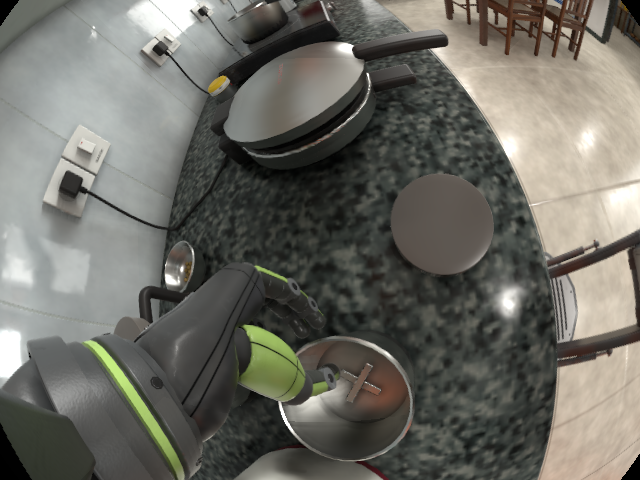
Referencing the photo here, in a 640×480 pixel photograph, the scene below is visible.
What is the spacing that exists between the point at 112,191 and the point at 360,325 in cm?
47.8

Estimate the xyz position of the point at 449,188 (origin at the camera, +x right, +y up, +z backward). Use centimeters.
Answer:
(13.7, 5.4, -21.5)

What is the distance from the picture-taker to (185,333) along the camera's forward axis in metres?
0.066

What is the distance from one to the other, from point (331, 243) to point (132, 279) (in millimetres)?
375

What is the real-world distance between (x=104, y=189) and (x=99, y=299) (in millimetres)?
199

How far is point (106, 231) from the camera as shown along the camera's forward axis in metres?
0.291

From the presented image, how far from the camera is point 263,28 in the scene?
41.4 centimetres

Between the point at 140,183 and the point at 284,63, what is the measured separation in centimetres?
36.7

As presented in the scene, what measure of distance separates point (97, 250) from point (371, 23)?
786 millimetres

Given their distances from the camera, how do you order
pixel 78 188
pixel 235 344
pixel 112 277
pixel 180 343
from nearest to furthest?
pixel 180 343, pixel 235 344, pixel 78 188, pixel 112 277

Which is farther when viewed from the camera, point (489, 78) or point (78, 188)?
point (489, 78)

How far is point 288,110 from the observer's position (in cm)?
22.8

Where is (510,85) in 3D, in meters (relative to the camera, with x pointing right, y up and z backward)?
(1.398, 1.134, -1.015)

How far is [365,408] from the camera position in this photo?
178 millimetres

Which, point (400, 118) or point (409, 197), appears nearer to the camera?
point (409, 197)

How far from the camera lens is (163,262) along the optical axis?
40.4 cm

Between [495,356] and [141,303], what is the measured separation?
0.372 m

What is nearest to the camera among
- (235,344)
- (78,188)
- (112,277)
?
(235,344)

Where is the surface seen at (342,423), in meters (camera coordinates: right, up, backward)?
(0.022, -0.176, -0.173)

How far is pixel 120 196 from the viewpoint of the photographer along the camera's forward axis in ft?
1.066

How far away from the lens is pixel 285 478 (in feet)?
0.431

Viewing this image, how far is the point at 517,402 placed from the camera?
132 mm
